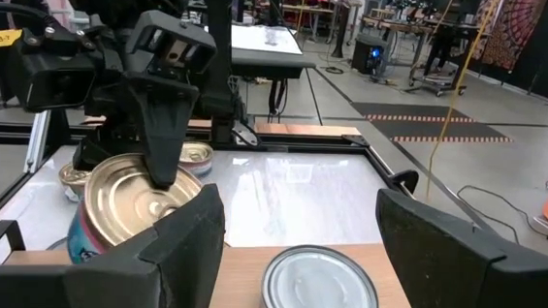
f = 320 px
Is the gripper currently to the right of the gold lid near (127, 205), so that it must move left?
yes
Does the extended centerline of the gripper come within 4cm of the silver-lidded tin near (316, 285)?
no
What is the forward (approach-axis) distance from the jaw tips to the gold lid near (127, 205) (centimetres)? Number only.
7.8
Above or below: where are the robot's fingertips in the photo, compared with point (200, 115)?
below
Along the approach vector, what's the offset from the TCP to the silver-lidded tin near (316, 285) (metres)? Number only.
0.063
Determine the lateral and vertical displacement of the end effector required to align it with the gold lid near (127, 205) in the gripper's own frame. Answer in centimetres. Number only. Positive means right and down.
-10.5, 5.0
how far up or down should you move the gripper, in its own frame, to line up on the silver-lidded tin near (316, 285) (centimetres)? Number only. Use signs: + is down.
10.0
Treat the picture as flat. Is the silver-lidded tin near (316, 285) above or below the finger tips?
below
